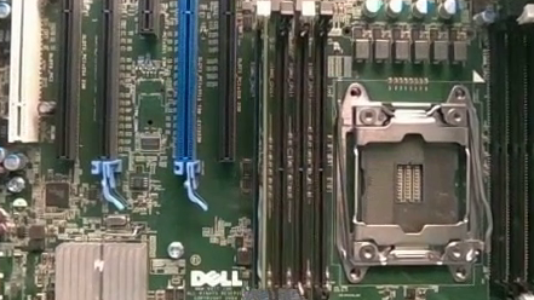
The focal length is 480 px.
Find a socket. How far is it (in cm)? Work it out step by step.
Pixel: (411, 183)
Opposite edges: (411, 103), (413, 266)
Span in the image = sqrt((413 - 411)**2 + (266 - 103)**2) = 163 px
True span ~ 8.4 cm
Distance from the camera = focal length * true span / span in the image = 480 * 8.4 / 163 = 24.7 cm
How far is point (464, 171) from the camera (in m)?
0.250
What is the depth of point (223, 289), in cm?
24.7
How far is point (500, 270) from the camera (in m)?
0.246
